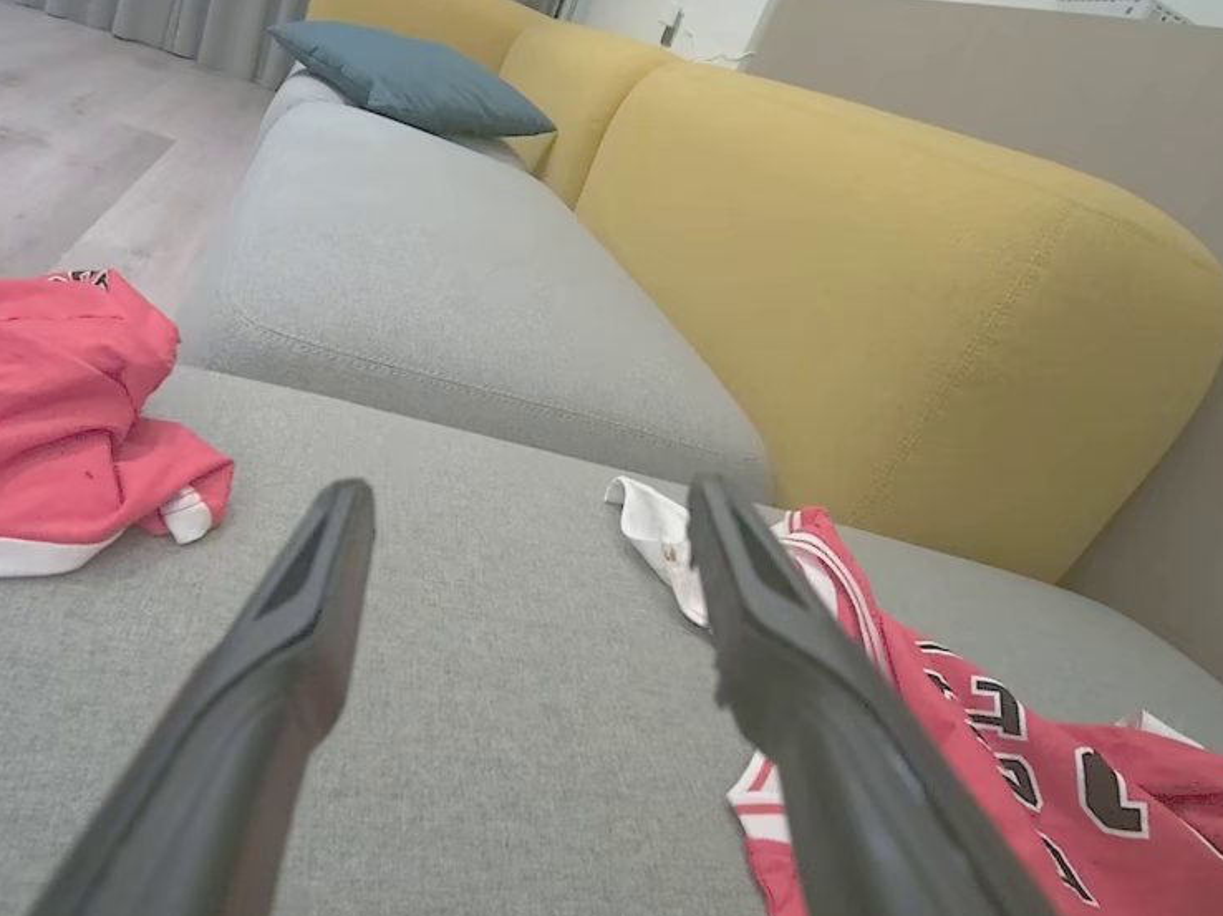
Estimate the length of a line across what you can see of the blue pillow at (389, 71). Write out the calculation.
True span ≈ 65.3 cm
Edge pixels: (270, 29), (554, 130)
Span in pixels = √((554 - 270)² + (130 - 29)²) = 301 px
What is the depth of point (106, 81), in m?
2.44
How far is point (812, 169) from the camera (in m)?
0.94
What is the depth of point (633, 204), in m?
1.38
